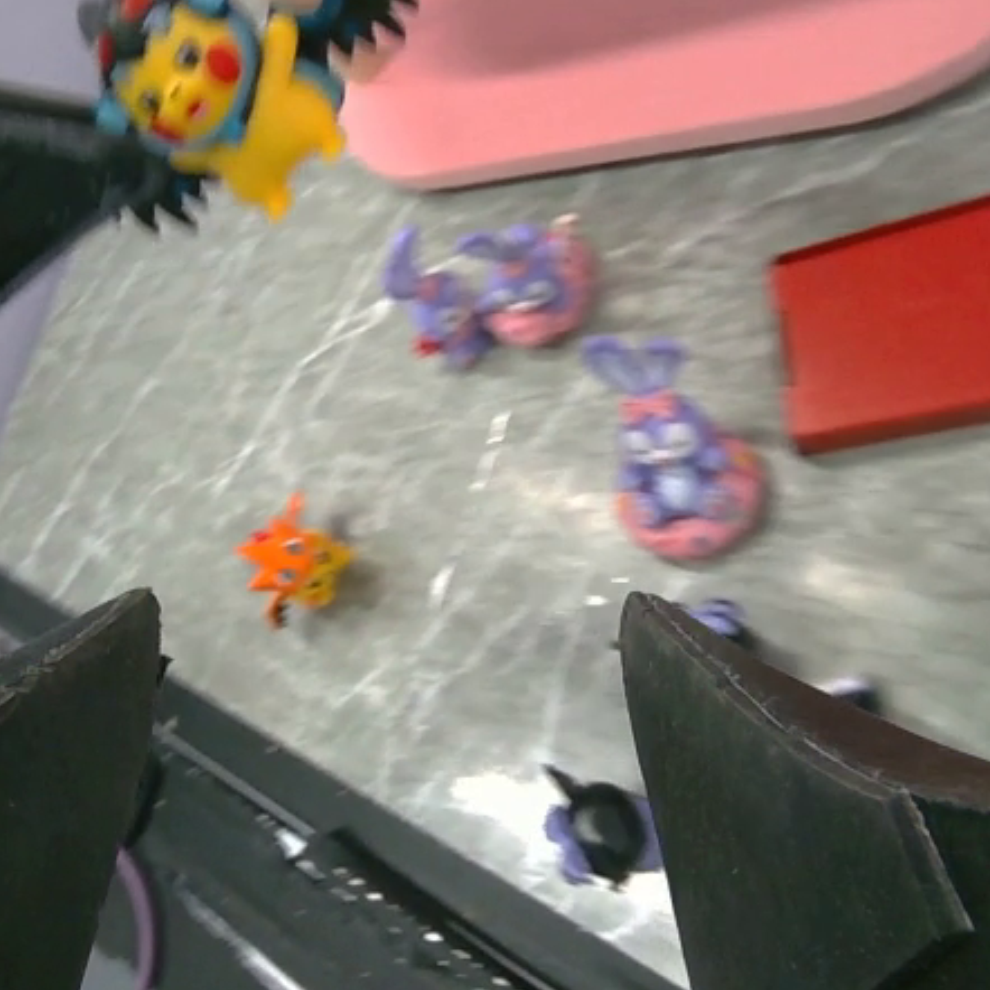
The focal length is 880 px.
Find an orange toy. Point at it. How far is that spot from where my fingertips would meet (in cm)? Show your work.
Where the fingertips would meet: at (388, 615), depth ≈ 14.9 cm
Orange toy: at (301, 561), depth ≈ 45.0 cm
Ahead = object depth - fingertip depth = 45.0 - 14.9 = 30.1 cm
Right of the fingertips ≈ -5.6 cm
Down from the fingertips ≈ 0.9 cm
Total distance = sqrt(ahead^2 + right^2 + down^2) = sqrt(30.1^2 + (-5.6)^2 + 0.9^2) = 30.6 cm
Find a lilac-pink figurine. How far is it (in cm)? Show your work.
Pixel: (688, 478)
Edges: (657, 340), (707, 556)
Size in the image = sqrt((707 - 657)^2 + (556 - 340)^2) = 222 px
Physical size ≈ 9.4 cm
Distance = focal length * physical size / size in the image = 880 * 9.4 / 222 = 37.3 cm
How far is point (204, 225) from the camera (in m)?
0.67
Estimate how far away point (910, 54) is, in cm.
36.2
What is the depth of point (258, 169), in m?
0.21
